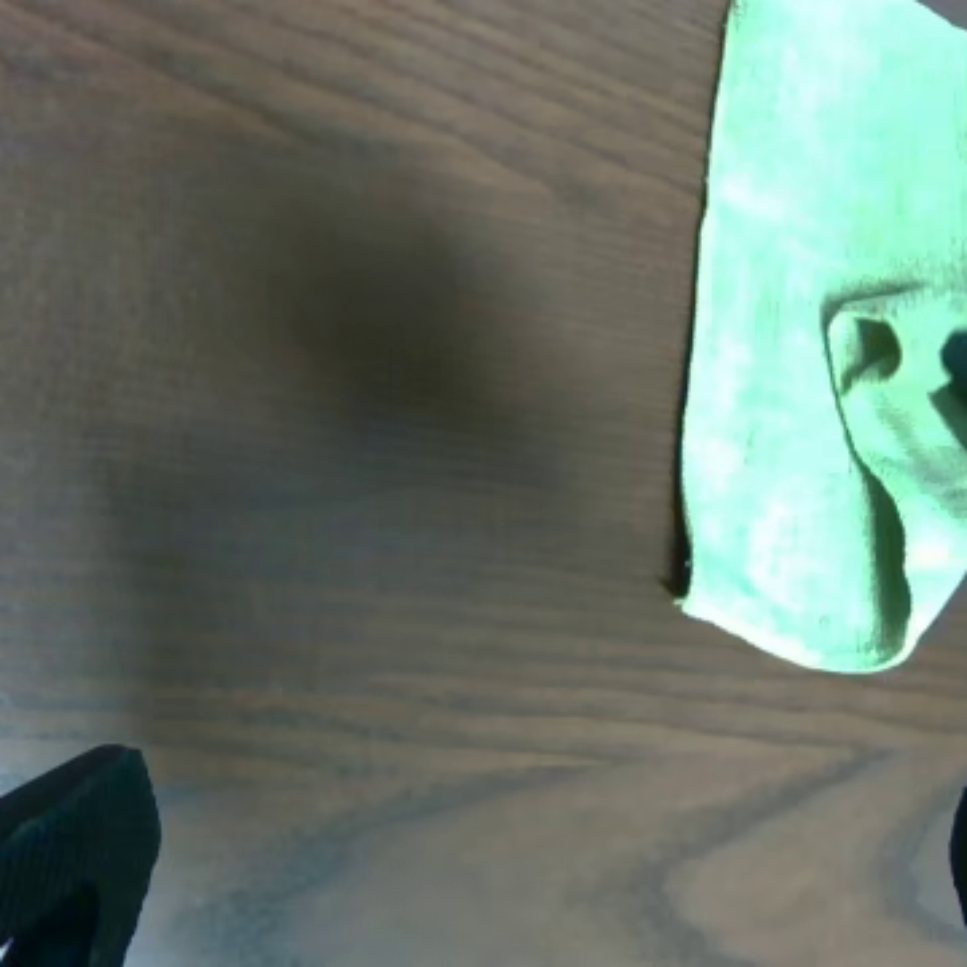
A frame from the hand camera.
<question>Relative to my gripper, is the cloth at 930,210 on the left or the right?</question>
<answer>Right, as far as I can tell.</answer>
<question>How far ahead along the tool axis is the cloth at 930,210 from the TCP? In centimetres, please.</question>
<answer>30.1 cm more.</answer>
